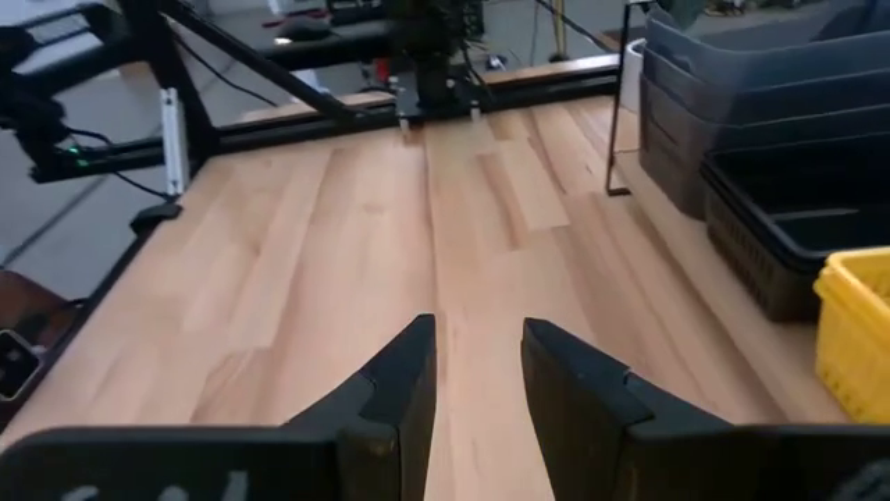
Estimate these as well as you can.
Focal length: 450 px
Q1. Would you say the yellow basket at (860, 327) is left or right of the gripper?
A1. right

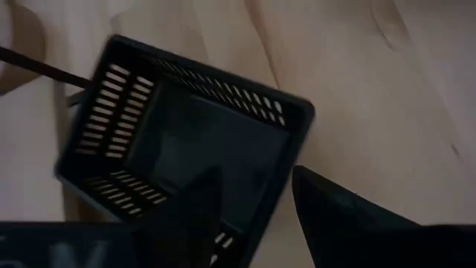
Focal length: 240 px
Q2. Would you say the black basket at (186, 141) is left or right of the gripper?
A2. left

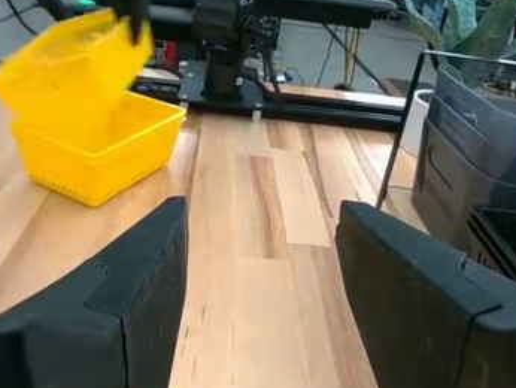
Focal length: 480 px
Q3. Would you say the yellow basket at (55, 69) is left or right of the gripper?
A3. left

